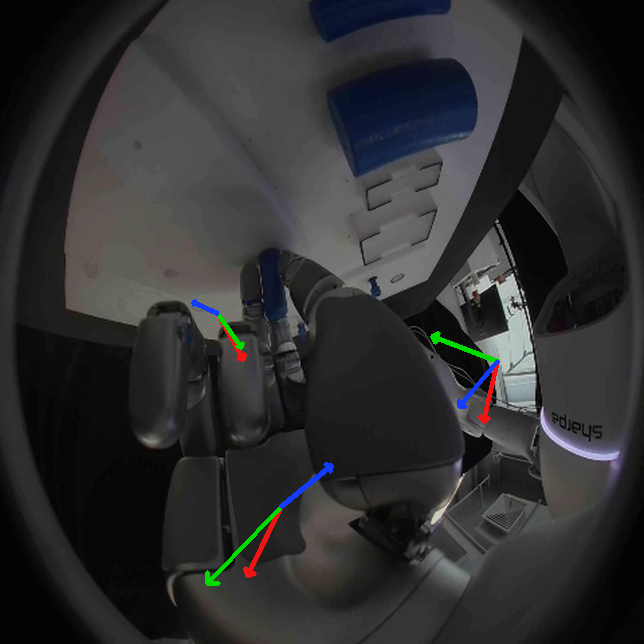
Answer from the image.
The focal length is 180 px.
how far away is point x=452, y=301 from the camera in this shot I'd estimate 150.2 cm.
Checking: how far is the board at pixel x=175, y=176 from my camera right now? The depth is 5.4 cm.
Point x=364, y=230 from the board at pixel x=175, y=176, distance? Around 12.0 cm, point to point.
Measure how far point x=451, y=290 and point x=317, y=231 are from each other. Around 193.2 cm.
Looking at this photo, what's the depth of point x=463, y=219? I'd say 16.5 cm.
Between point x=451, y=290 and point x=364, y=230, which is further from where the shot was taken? Point x=451, y=290 is further away.
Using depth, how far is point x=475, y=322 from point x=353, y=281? Best guess: 202.2 cm.
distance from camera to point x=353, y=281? Estimated at 22.2 cm.
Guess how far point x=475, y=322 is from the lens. 145.7 cm, roughly.
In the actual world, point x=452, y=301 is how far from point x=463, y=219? Roughly 177.8 cm.
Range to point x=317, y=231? About 13.8 cm.
